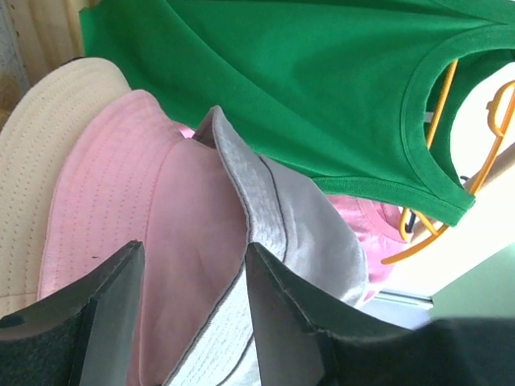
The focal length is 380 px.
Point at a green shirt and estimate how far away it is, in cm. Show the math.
Location: (279, 57)
Endpoints: (101, 1), (460, 104)
Span in pixels = √((460 − 101)² + (104 − 1)²) = 373 px
Actual span ≈ 41.4 cm
Depth = focal length × actual span / span in pixels = 380 × 41.4 / 373 = 42.2 cm
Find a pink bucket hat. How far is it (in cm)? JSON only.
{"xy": [130, 206], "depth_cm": 20.6}
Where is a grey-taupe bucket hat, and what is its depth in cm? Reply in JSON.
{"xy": [279, 225], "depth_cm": 20.7}
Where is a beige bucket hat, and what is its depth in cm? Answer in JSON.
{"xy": [29, 190], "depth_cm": 19.5}
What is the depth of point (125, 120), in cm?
24.1
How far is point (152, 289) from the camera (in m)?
0.200
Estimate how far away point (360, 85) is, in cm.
39.7
